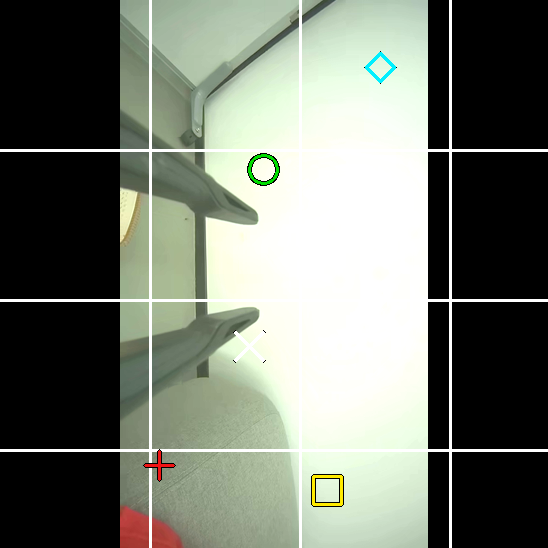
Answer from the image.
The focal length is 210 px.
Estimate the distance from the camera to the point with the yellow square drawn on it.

39.2 cm, roughly.

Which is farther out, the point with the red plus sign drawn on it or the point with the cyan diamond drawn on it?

The point with the cyan diamond drawn on it lies farther out.

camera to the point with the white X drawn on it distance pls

I'd estimate 54.5 cm.

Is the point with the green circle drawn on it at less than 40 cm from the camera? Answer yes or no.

No

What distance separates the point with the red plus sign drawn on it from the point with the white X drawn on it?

The distance is about 33.5 cm.

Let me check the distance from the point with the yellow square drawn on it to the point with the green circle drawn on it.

About 77.4 cm, straight-line.

